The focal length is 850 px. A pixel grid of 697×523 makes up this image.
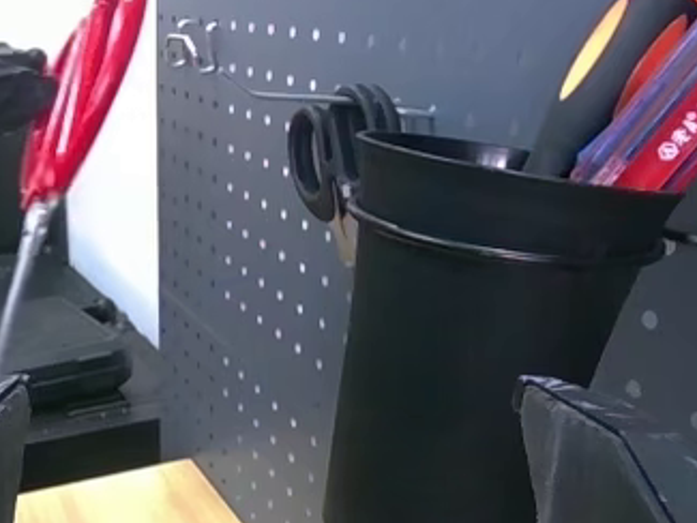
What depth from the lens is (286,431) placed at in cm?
51.1

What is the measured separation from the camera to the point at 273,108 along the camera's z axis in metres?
0.491

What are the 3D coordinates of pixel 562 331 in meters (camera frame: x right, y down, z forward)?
(0.052, 0.018, 0.220)

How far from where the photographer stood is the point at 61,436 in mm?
887

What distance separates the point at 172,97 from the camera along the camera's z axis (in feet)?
2.049

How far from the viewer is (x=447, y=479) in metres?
0.230

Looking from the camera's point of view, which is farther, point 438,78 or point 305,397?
point 305,397

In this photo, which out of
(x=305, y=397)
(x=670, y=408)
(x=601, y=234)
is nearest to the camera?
(x=601, y=234)

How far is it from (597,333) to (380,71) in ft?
0.684

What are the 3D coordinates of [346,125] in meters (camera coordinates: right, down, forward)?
(-0.002, -0.055, 0.364)

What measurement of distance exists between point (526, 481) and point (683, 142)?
0.093m

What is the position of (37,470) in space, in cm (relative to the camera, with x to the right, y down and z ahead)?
(-34.0, 22.8, 88.0)

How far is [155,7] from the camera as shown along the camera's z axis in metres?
0.675

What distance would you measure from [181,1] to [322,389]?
29.5 centimetres

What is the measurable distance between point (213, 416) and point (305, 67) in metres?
0.271

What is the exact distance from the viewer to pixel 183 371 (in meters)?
0.657

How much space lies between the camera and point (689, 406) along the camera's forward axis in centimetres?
27.9

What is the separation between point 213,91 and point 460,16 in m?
0.246

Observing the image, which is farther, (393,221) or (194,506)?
(194,506)

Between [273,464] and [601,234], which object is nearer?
[601,234]

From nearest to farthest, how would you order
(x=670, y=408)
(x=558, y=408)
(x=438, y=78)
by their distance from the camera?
(x=558, y=408)
(x=670, y=408)
(x=438, y=78)

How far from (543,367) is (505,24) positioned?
159 millimetres

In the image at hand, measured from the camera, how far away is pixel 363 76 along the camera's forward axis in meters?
0.414
